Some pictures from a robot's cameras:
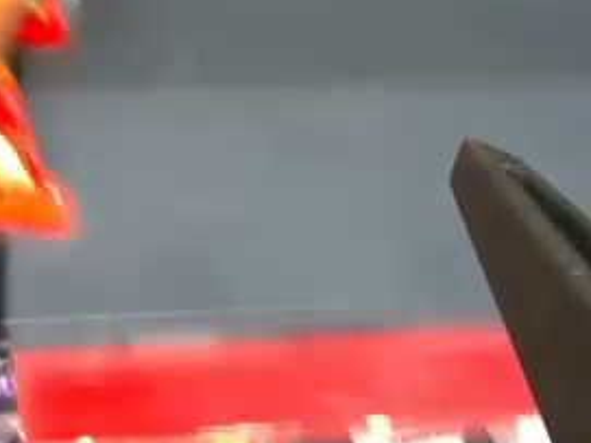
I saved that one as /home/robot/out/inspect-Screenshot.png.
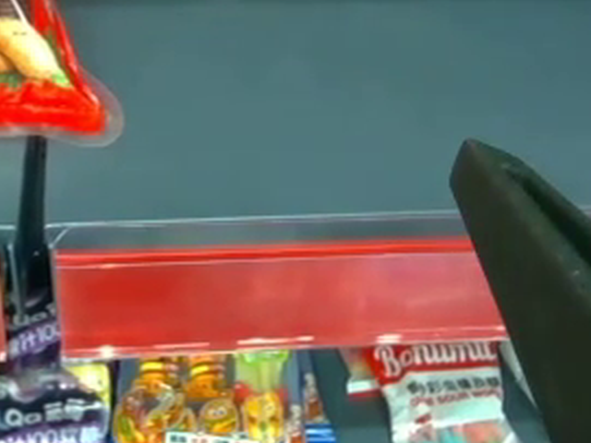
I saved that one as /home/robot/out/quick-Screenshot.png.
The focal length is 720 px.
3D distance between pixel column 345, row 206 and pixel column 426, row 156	0.044 meters
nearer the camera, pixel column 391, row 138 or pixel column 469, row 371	Pixel column 391, row 138
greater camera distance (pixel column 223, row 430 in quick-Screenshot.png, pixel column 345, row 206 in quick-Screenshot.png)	Pixel column 223, row 430 in quick-Screenshot.png
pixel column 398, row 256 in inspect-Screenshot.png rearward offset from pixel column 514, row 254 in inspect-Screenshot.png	0.181 meters
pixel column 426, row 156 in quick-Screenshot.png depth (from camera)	0.287 meters
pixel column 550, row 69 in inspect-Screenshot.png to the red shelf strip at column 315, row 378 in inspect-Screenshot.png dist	0.226 meters
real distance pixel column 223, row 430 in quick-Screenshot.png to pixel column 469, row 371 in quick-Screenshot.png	0.223 meters
